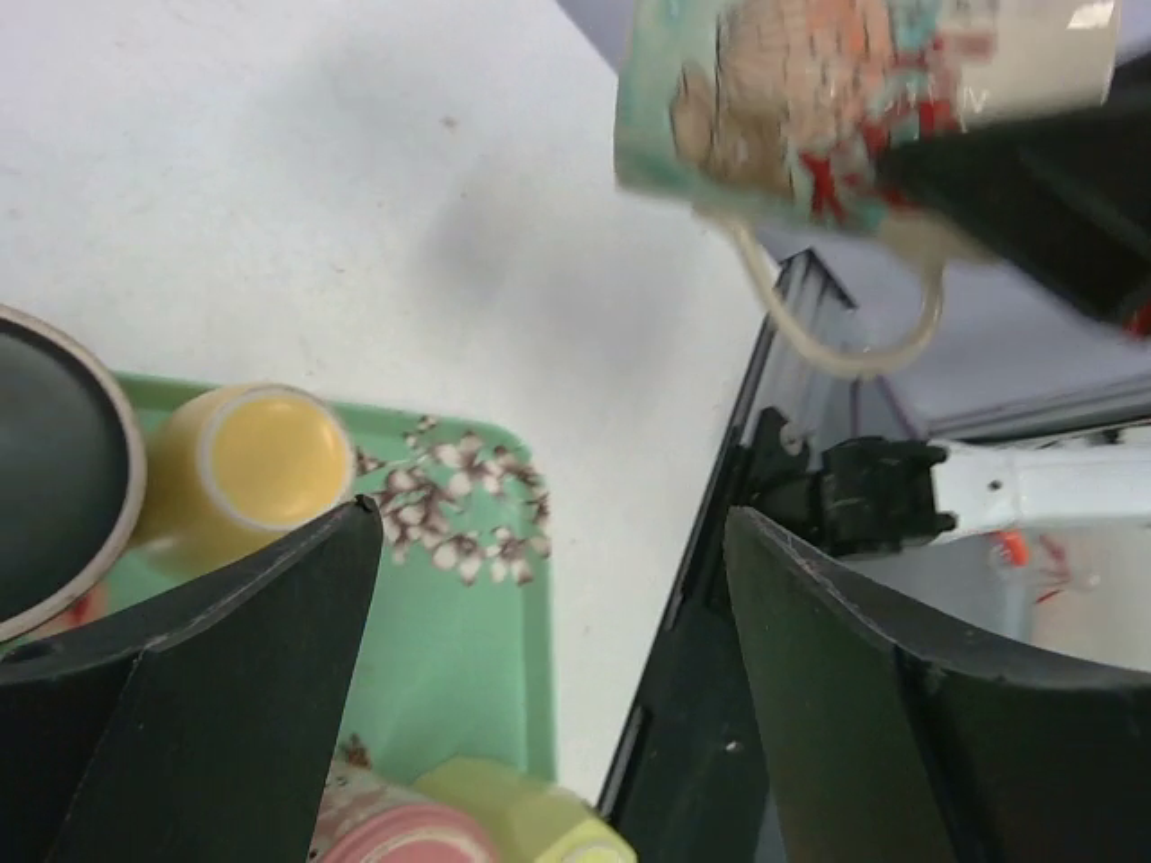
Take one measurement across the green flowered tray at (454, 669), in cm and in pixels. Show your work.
Real span ≈ 18.7 cm
Edges: (443, 418), (448, 757)
Span in pixels = sqrt((448 - 443)^2 + (757 - 418)^2) = 339 px
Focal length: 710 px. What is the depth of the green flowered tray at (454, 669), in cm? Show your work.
Depth = focal length * real span / span in pixels = 710 * 18.7 / 339 = 39.2 cm
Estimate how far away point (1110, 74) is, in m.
0.188
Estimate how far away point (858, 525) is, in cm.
48.9
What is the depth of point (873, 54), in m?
0.202
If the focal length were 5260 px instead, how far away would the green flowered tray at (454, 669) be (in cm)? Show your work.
Depth = focal length * real span / span in pixels = 5260 * 18.7 / 339 = 290.2 cm
